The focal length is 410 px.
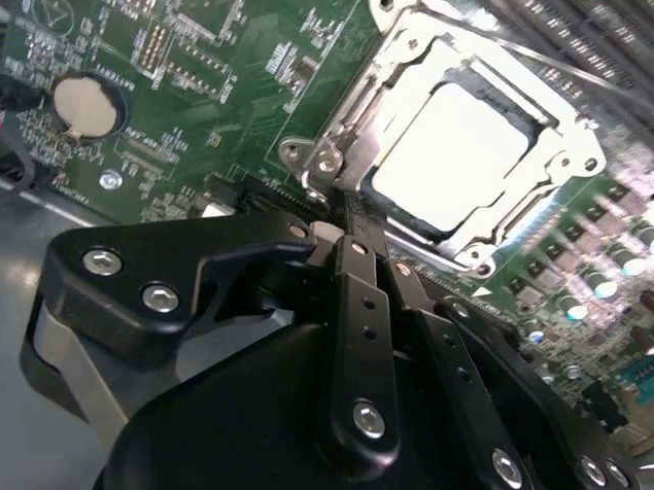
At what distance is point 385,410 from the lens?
2.60 inches

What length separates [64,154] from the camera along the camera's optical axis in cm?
14.8

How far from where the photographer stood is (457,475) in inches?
2.56

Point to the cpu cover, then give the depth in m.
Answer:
[394,75], 0.128 m

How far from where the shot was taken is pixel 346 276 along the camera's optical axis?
0.099 meters

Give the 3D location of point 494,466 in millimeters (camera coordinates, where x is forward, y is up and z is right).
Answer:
(64, -35, 26)

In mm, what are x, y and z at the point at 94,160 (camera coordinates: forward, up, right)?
(149, 31, -86)

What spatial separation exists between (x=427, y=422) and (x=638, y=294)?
0.158m

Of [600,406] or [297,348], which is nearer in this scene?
[297,348]

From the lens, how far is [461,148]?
0.452 feet

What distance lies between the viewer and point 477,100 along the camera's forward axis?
13.0cm

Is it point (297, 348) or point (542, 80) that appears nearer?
point (297, 348)

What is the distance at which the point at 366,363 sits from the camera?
7.4 cm

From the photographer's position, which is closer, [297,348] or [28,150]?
[297,348]

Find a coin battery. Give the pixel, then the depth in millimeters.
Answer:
[85,106], 133 millimeters

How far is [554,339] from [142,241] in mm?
189

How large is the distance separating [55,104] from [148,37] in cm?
3.9

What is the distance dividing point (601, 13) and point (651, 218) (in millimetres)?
84

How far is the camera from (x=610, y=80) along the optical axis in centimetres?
13.2
